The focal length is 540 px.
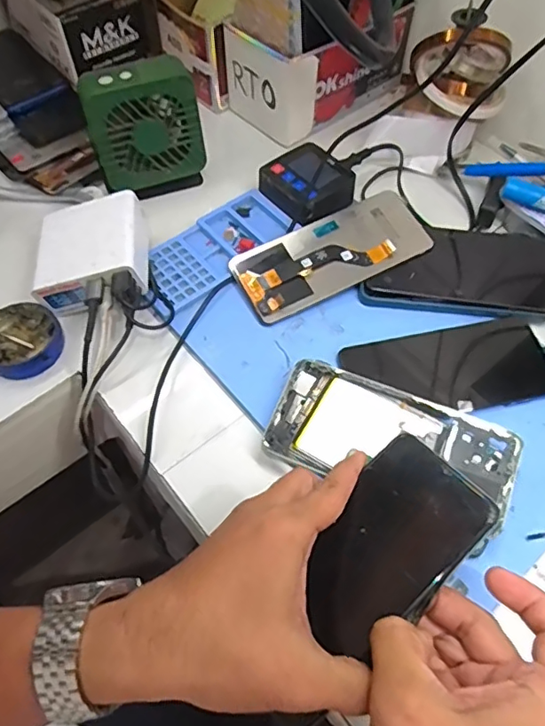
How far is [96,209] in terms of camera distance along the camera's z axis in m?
0.453

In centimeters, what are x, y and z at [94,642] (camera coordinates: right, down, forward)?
(-8.1, 12.7, 24.7)

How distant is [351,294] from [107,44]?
1.273 ft

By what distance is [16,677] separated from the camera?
9.66 inches

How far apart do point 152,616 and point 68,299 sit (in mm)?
276

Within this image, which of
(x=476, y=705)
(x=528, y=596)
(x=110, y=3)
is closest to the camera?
(x=476, y=705)

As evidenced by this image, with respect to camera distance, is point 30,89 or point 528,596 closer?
point 528,596

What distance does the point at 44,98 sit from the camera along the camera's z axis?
1.936ft

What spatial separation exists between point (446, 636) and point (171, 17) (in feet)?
2.019

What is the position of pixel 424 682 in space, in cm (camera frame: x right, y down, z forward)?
(6.7, 14.0, 23.7)

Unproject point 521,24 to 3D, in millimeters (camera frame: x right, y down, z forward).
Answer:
(225, -306, 489)

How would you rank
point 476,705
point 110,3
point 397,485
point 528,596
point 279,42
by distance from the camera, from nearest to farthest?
1. point 476,705
2. point 528,596
3. point 397,485
4. point 279,42
5. point 110,3

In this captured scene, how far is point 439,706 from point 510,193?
0.409m

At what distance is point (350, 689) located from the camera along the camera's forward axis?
24.5cm

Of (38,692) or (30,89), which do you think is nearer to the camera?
(38,692)

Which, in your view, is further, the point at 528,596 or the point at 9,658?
the point at 528,596

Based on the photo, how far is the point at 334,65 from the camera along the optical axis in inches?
20.90

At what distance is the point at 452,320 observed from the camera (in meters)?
0.442

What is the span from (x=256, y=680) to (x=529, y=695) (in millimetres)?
118

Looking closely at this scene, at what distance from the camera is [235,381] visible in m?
0.416

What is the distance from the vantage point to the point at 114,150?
473mm

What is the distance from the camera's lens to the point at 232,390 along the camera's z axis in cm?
41.3

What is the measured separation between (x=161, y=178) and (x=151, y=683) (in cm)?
42.1
